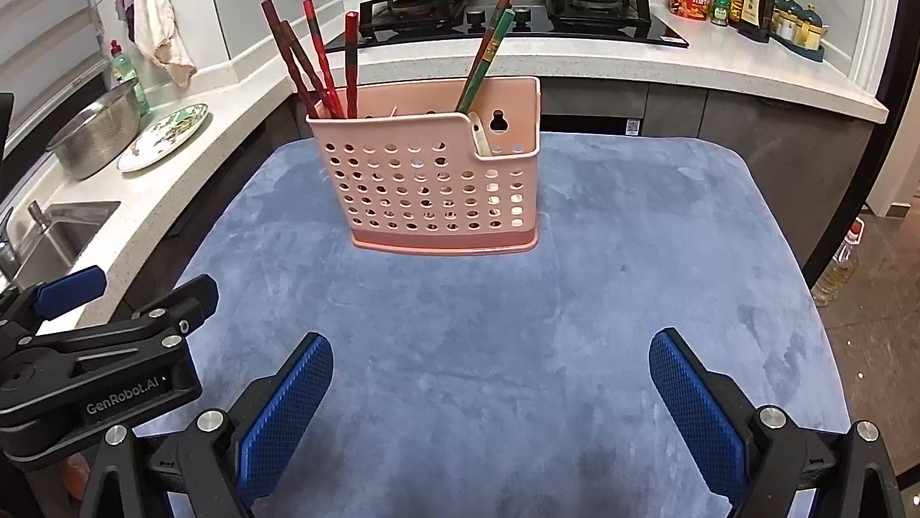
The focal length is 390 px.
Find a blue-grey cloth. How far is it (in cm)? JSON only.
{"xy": [491, 461], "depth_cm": 22.9}
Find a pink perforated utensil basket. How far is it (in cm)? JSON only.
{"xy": [413, 185], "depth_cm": 31.3}
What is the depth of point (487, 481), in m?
0.219
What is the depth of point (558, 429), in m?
0.242
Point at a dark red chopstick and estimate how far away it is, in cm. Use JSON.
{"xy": [268, 7], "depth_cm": 22.2}
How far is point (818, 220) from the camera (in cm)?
77.5
